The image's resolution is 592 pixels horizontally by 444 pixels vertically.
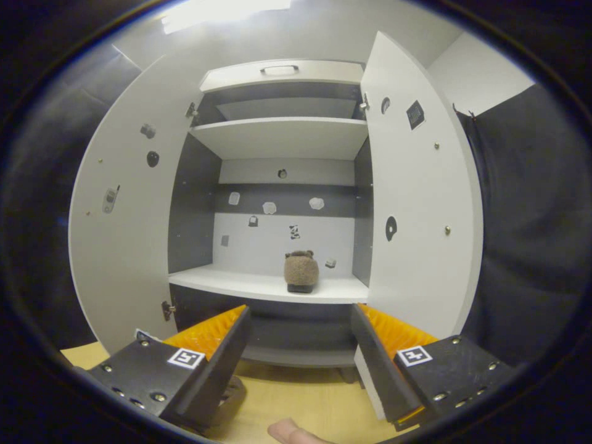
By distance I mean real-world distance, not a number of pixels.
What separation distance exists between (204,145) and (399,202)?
591 mm

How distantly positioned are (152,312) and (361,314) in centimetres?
44.9

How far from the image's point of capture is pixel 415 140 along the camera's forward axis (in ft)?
0.646

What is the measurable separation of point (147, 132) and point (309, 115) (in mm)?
540

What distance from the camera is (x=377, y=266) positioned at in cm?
33.4

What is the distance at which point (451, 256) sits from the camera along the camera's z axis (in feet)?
0.443

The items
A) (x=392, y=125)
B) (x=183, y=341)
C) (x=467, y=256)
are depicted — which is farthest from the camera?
(x=392, y=125)

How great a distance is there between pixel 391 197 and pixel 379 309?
0.710ft

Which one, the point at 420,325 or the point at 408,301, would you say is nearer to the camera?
the point at 420,325

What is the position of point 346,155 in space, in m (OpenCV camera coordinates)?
(0.174, -0.260, 0.629)

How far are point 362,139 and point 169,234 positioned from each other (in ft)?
1.945

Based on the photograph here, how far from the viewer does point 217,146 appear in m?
0.575

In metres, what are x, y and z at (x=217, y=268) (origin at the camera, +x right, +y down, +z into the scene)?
(-0.260, 0.174, 0.603)

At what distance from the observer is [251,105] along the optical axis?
55.2 centimetres

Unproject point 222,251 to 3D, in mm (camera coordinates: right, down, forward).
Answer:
(-269, 123, 682)

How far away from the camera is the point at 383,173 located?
0.322 m

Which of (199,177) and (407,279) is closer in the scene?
(407,279)

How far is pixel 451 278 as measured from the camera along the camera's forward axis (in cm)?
12.9

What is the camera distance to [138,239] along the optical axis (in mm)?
302

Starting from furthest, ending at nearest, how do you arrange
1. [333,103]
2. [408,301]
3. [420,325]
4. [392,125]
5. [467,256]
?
1. [333,103]
2. [392,125]
3. [408,301]
4. [420,325]
5. [467,256]

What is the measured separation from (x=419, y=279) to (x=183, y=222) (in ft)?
1.809

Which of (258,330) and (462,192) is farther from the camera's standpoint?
(258,330)

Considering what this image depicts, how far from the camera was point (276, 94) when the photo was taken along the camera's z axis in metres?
0.499
